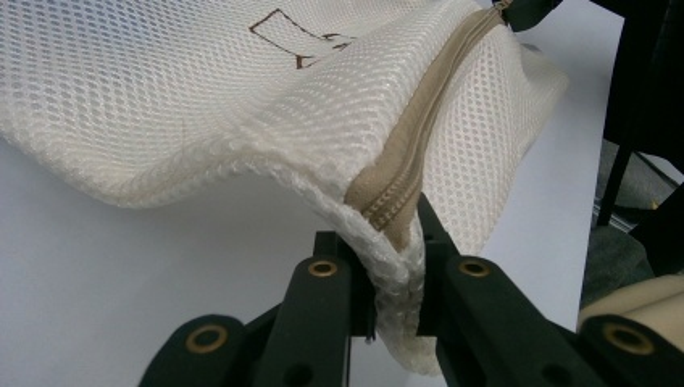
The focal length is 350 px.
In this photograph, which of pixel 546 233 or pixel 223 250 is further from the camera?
pixel 546 233

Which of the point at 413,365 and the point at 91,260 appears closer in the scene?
the point at 413,365

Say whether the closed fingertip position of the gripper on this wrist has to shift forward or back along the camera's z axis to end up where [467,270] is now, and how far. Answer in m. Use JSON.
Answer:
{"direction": "back", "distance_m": 0.044}

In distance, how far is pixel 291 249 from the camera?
0.142m

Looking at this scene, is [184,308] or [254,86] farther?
[254,86]

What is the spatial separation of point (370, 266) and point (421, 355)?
28mm

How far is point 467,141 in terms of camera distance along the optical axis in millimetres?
132

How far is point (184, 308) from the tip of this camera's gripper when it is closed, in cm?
7.1

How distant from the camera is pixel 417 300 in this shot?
80mm

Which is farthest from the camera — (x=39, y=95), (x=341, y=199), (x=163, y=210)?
(x=163, y=210)

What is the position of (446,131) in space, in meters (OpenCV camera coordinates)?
(0.038, -0.023, 0.128)

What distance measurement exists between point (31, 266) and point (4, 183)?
0.038 meters

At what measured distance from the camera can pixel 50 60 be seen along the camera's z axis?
119 mm

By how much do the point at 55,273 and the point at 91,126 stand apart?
50 millimetres

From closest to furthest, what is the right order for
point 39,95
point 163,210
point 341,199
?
point 341,199
point 39,95
point 163,210

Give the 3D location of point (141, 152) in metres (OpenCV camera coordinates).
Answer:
(-0.071, -0.015, 0.123)

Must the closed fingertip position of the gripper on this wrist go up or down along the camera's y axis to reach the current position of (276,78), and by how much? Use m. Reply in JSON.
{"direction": "up", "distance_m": 0.069}

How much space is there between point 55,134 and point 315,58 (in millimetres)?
138

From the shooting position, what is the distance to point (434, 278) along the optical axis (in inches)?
2.98

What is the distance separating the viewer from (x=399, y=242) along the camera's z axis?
0.079 metres

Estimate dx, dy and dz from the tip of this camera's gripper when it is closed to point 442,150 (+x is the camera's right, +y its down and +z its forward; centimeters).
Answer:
(2.6, -2.2, 0.9)

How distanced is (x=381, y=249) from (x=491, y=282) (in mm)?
23

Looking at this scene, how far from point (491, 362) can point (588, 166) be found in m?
0.223

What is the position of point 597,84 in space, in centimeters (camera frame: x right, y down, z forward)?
(21.4, -9.2, 29.1)

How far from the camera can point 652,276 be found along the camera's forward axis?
0.813 feet

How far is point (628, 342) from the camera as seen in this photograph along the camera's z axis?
5.7 cm

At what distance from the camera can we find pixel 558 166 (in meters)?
0.217
